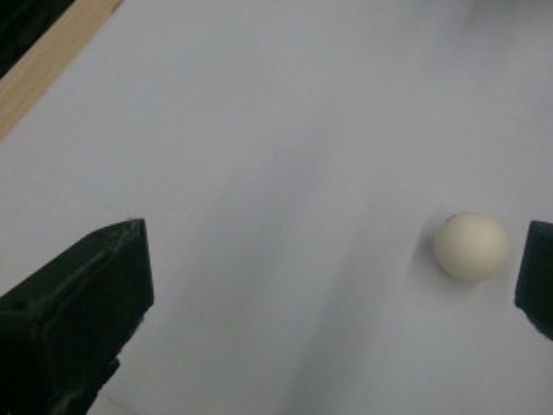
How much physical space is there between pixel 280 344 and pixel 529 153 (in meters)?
0.215

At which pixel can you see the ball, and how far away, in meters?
(472, 248), 0.197 meters

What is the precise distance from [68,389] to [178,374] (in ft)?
0.639

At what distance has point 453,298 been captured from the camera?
22.1 cm

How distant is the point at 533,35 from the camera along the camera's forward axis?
29.7 centimetres

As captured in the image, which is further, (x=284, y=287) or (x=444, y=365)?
(x=284, y=287)

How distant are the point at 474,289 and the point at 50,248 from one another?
30.4cm

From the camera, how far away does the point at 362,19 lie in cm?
34.6

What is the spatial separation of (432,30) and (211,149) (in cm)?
22.1

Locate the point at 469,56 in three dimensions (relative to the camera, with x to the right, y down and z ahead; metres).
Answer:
(0.161, -0.126, 0.301)

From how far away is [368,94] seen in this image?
0.998ft

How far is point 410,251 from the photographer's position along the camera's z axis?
0.785 ft

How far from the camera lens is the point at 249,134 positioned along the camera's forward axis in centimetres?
31.0

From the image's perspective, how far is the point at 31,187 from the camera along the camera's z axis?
331mm

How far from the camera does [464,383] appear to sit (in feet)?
0.660

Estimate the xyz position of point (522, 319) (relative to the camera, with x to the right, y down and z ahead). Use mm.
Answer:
(144, 65, 209)

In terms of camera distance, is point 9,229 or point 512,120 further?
point 9,229
